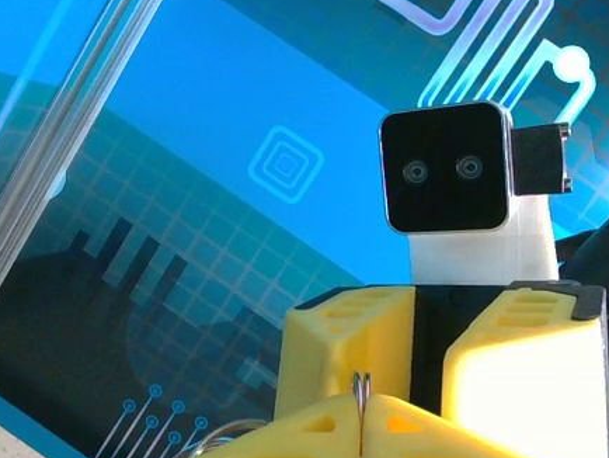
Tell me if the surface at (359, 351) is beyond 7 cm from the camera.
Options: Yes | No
Yes
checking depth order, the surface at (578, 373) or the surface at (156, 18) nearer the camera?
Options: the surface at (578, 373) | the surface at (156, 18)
the surface at (578, 373)
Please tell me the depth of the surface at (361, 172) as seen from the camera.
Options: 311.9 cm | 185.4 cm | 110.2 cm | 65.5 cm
65.5 cm
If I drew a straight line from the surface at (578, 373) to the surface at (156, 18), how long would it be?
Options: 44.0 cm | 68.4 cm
68.4 cm
